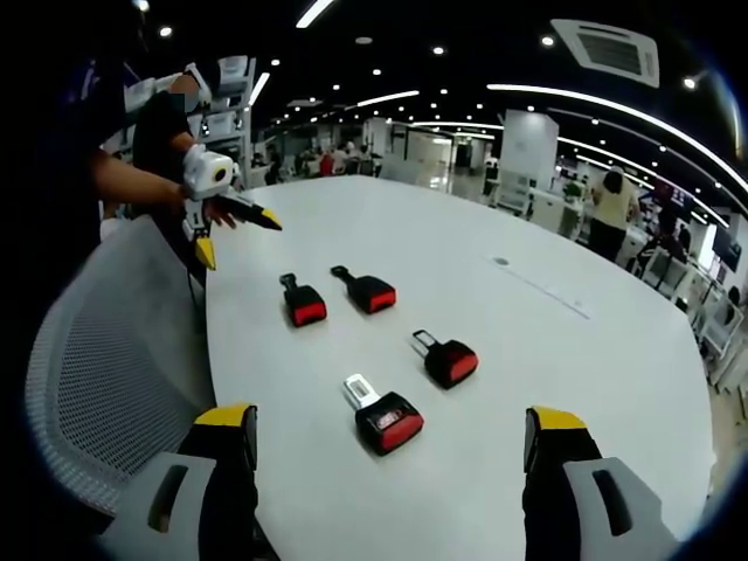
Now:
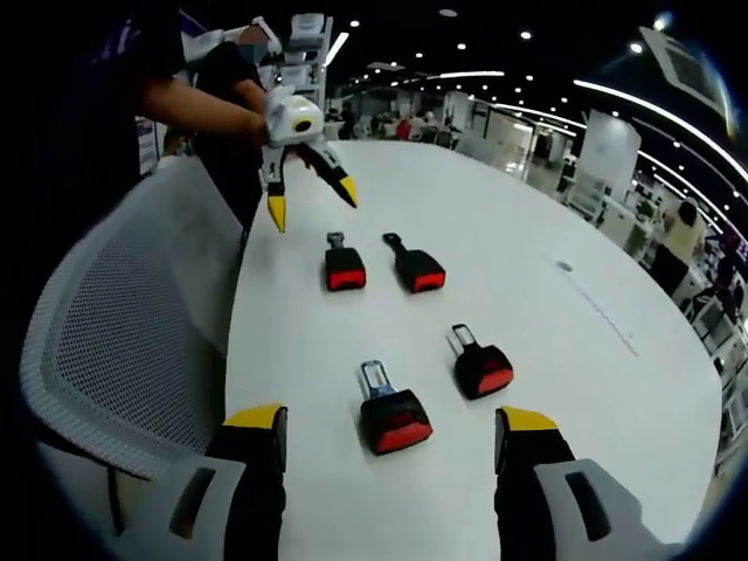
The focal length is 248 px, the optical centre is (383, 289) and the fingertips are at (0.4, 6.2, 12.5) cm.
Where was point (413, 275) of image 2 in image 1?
[367, 298]
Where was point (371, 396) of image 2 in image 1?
[360, 406]
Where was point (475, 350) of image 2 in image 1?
[438, 348]
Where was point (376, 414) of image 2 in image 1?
[371, 419]
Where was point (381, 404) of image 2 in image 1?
[373, 411]
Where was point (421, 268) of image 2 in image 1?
[372, 291]
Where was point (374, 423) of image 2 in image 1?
[371, 428]
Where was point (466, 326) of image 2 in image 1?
[425, 331]
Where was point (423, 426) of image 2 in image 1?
[415, 418]
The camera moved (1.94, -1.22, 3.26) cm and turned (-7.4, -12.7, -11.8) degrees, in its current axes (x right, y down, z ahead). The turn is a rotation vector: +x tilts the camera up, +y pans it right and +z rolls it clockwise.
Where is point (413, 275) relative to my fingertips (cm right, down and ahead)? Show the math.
Same point in image 1: (367, 298)
Lens distortion: small
With the camera's turn undone = (367, 298) rotated by (7.4, 12.7, 11.8) degrees = (424, 268)
Shift in x = 424 - 413 = 11 px
Pixels from centre = 424 - 383 = 41 px
Depth = (focal length * move right - pixels from centre * move ahead) / shift = (248 * 1.94 - 41 * 3.26) / 11 = (481.12 - 133.66) / 11 = 347.46 / 11 = 31.6 cm
Right of the camera = (x - centre x) * depth / focal length = (413 - 383) * 31.6 / 248 = 3.8 cm
Down from the camera = (y - centre y) * depth / focal length = (275 - 289) * 31.6 / 248 = -1.8 cm
From the fingertips = (right, down, depth) - fingertips = (3.8, -1.8, 31.6) - (0.4, 6.2, 12.5) = (3.4, -8.0, 19.1) cm
Between the fingers? no
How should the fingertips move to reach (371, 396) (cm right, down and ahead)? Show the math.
Same point in image 1: (360, 406)
Lens distortion: too large to triangulate
Estimated depth ≈ 21.0 cm
Right of the camera ≈ -1.1 cm
Down from the camera ≈ 9.7 cm
From the fingertips = (right, down, depth) - fingertips = (-1.1, 9.7, 21.0) - (0.4, 6.2, 12.5) = (-1.5, 3.5, 8.5) cm
Between the fingers? no
